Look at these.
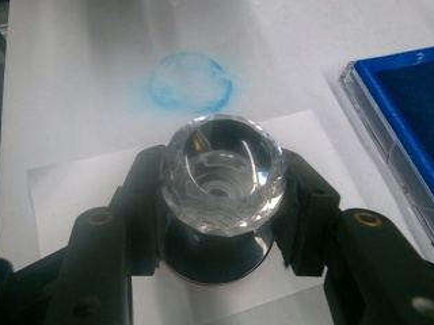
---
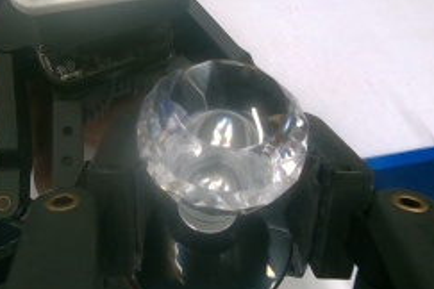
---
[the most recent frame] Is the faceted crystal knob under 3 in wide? Yep
